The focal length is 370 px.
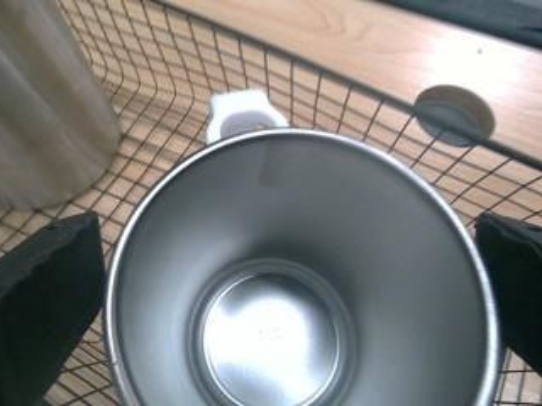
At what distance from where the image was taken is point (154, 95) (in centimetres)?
23.7

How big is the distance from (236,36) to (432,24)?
0.19m

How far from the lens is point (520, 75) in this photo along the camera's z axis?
10.19 inches

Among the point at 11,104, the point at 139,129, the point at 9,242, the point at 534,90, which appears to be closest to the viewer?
the point at 11,104

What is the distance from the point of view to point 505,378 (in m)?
0.17

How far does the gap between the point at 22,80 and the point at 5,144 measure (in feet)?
0.11

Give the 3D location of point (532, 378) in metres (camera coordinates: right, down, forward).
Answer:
(0.119, 0.080, 0.173)

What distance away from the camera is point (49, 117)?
16.2 cm

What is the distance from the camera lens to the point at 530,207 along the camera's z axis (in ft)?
0.69

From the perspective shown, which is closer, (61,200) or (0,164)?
(0,164)

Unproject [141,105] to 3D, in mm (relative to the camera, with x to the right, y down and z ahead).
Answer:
(-84, -63, 233)

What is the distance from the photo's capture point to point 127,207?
7.96 inches

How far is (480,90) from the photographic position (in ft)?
0.83

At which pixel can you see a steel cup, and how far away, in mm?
(275, 279), 124 mm

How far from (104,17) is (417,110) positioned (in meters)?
0.25

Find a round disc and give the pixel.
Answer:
[454,114]

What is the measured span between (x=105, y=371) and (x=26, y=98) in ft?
0.42

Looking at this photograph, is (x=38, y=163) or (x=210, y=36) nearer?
(x=38, y=163)

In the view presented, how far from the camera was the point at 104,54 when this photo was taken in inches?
9.99
